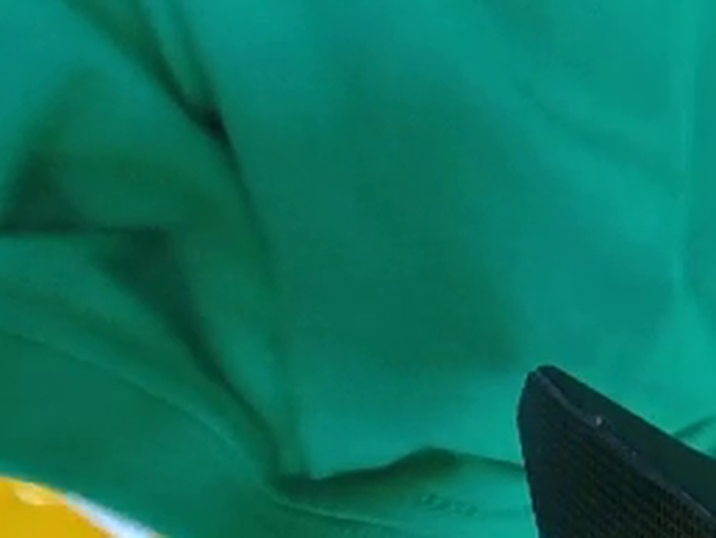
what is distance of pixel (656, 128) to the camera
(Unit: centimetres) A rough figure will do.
17 centimetres, roughly.
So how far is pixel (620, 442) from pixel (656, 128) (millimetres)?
They're about 71 millimetres apart.
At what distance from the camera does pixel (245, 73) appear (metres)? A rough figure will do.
I'd estimate 0.17 metres.
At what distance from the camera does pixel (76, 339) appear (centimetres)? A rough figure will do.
The depth is 19 centimetres.
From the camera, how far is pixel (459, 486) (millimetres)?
About 193 millimetres.
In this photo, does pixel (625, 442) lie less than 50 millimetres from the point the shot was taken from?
nope
